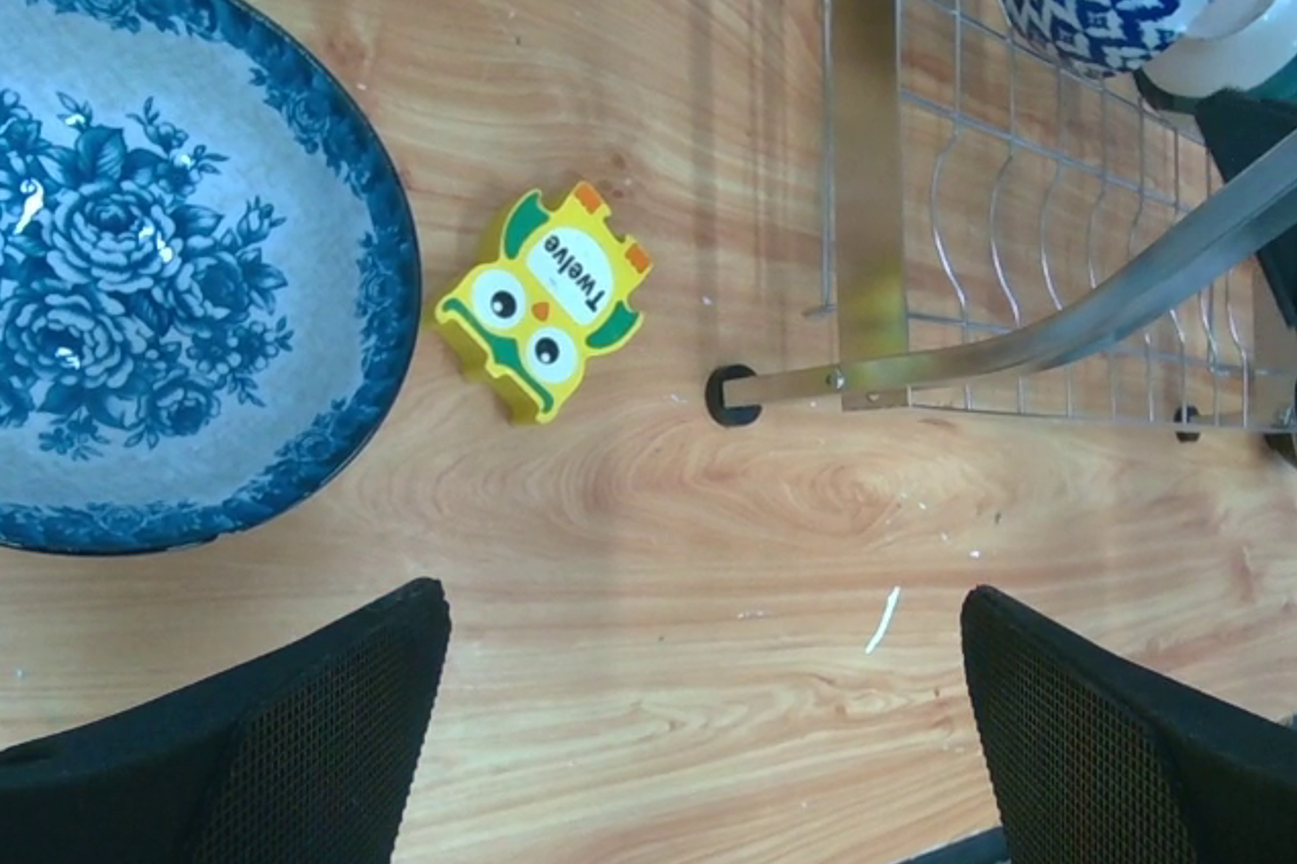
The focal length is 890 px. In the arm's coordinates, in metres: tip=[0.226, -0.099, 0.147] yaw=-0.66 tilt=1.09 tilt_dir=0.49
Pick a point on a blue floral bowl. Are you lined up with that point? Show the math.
Blue floral bowl: at (119, 260)
Going straight down, the gripper lands at: (413, 567)
Gap right in the image: about -0.079 m
Gap up in the image: about 0.073 m
Image right, in the arm's axes = (cos(yaw), sin(yaw)) = (cos(-0.66), sin(-0.66)) = (0.790, -0.613)
Image up, in the arm's axes = (-sin(yaw), cos(yaw)) = (0.613, 0.790)
Move = gap right * image right + gap up * image up = -0.079 * (0.790, -0.613) + 0.073 * (0.613, 0.790) = (-0.018, 0.106) m
Goal = tip + move = (0.226, -0.099) + (-0.018, 0.106) = (0.208, 0.007) m
Length of the move = sqrt((-0.018)^2 + 0.106^2) = 0.108 m
Lined up (within 0.02 m)? 0.108 >= 0.02, so no
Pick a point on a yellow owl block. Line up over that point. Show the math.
Yellow owl block: at (534, 315)
Going straight down, the gripper lands at: (413, 567)
Gap right in the image: about 0.026 m
Gap up in the image: about 0.076 m
Image right, in the arm's axes = (cos(yaw), sin(yaw)) = (cos(-0.66), sin(-0.66)) = (0.790, -0.613)
Image up, in the arm's axes = (-sin(yaw), cos(yaw)) = (0.613, 0.790)
Move = gap right * image right + gap up * image up = 0.026 * (0.790, -0.613) + 0.076 * (0.613, 0.790) = (0.067, 0.044) m
Goal = tip + move = (0.226, -0.099) + (0.067, 0.044) = (0.293, -0.055) m
Length of the move = sqrt(0.067^2 + 0.044^2) = 0.080 m
Already lined up (within 0.02 m)? 0.080 >= 0.02, so no
